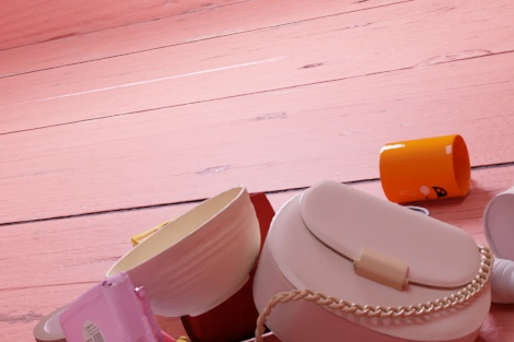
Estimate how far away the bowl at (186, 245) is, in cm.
92.1
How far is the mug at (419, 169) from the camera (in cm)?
127.9
